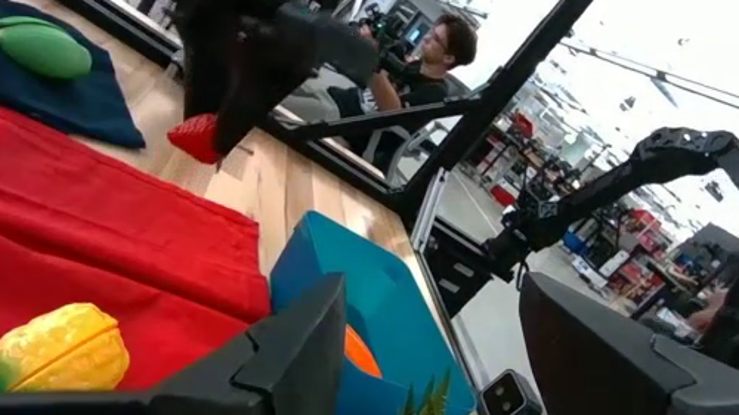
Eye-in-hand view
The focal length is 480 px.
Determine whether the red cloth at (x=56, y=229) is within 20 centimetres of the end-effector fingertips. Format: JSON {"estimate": false}
